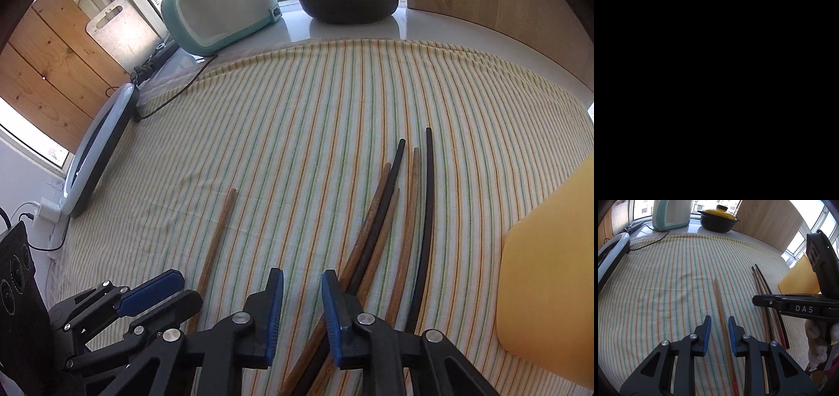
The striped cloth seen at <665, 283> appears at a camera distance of 13.6 cm.
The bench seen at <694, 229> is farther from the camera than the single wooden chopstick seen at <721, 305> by 13.9 cm.
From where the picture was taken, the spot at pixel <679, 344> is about 6.9 cm away.
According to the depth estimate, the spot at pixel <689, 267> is 16.9 cm from the camera.
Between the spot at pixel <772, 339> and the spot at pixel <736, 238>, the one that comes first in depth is the spot at pixel <772, 339>.
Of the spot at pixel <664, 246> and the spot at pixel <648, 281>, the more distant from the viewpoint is the spot at pixel <664, 246>.
